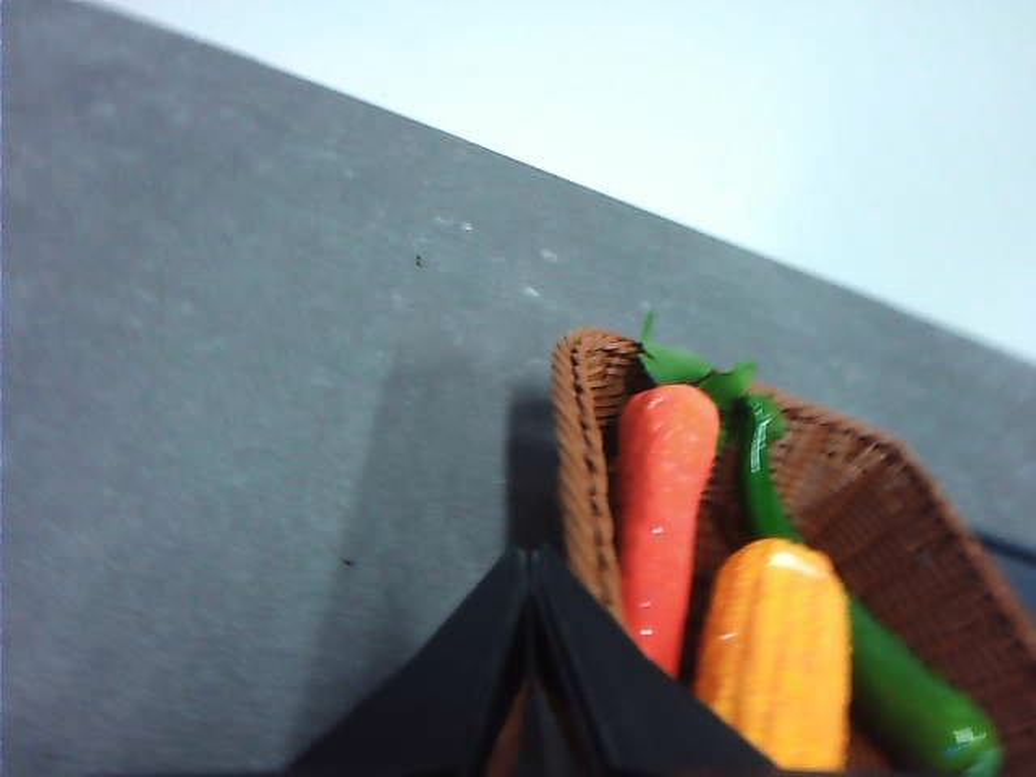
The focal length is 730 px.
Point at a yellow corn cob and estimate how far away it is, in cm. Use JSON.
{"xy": [777, 648], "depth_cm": 22.7}
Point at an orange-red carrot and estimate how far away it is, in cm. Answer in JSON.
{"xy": [664, 484], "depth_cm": 27.8}
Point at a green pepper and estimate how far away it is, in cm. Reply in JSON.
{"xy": [907, 698], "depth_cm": 26.1}
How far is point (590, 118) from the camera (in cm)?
69.5
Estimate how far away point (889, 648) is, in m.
0.277
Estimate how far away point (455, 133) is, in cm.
69.8
